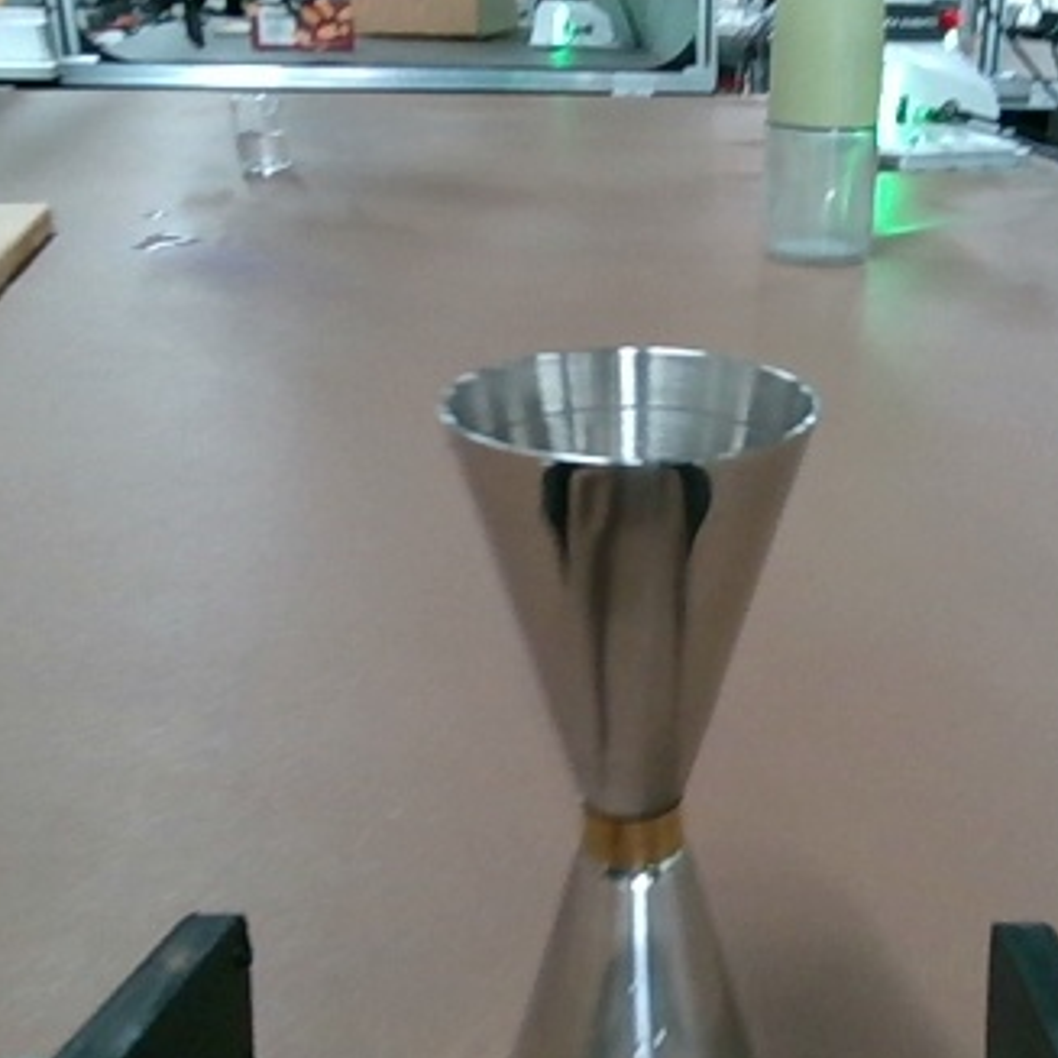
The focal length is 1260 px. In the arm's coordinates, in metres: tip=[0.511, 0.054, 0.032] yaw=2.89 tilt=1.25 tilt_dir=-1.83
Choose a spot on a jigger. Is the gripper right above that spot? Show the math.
Jigger: pixel (629, 749)
Spot straight below the gripper: (624, 943)
Offset right in the image ≈ 0.000 m
Offset up in the image ≈ 0.016 m
Image right, in the arm's axes = (cos(yaw), sin(yaw)) = (cos(2.89), sin(2.89)) = (-0.969, 0.249)
Image up, in the arm's axes = (-sin(yaw), cos(yaw)) = (-0.249, -0.969)
Move = offset right · image right + offset up · image up = 0.000 · (-0.969, 0.249) + 0.016 · (-0.249, -0.969) = (-0.004, -0.016) m
Goal = tip + move = (0.511, 0.054) + (-0.004, -0.016) = (0.507, 0.038) m
Length of the move = √((-0.004)² + (-0.016)²) = 0.016 m
Lined up (within 0.02 m)? 0.016 < 0.02, so yes
